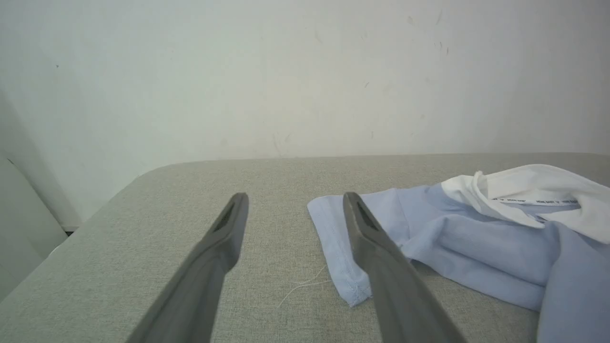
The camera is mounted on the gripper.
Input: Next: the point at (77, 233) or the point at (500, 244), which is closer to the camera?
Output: Between the point at (77, 233) and the point at (500, 244), the one that comes first in depth is the point at (500, 244).
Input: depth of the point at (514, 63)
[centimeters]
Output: Looking through the camera, the point at (514, 63) is about 54.2 centimeters away.
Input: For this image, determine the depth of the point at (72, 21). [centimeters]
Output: The camera sees the point at (72, 21) at a depth of 50.5 centimeters.
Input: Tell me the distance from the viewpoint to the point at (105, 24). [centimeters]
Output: From where the picture was taken, the point at (105, 24) is about 51.0 centimeters away.
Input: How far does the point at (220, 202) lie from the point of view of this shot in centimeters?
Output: The z-distance from the camera to the point at (220, 202) is 34.9 centimeters.
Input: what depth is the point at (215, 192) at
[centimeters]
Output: Seen from the camera, the point at (215, 192) lies at a depth of 37.8 centimeters.
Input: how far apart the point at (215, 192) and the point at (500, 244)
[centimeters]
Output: The point at (215, 192) and the point at (500, 244) sit about 36.4 centimeters from each other.
